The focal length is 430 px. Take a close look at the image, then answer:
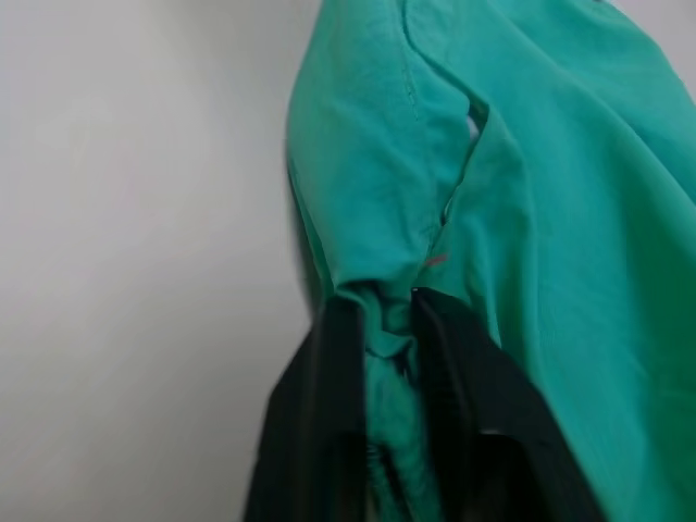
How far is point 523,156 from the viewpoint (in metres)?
0.11

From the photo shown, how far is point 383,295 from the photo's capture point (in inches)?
3.52

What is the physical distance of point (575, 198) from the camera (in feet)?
0.38

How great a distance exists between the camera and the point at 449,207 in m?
0.10

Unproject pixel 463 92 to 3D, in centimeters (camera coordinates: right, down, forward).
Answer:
(3.3, -4.5, 11.5)

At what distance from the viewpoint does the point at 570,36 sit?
15.8cm

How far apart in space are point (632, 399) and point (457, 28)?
0.11 m

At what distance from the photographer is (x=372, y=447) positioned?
78 mm

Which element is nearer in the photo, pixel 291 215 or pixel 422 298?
pixel 422 298

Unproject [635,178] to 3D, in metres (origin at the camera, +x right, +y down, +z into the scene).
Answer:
(0.082, -0.023, 0.119)

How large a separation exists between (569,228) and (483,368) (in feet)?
0.20

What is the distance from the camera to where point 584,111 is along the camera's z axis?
129 millimetres

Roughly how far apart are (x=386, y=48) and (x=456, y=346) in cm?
7.4

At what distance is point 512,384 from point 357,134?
6.1cm

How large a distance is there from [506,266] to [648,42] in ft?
0.44

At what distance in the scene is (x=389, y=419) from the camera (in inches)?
3.10

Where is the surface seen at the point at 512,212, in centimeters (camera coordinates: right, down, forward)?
(4.2, -1.2, 10.5)

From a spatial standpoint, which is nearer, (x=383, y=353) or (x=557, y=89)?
(x=383, y=353)

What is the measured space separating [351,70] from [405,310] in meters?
0.06

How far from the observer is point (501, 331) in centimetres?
9.9

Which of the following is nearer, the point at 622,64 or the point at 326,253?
the point at 326,253
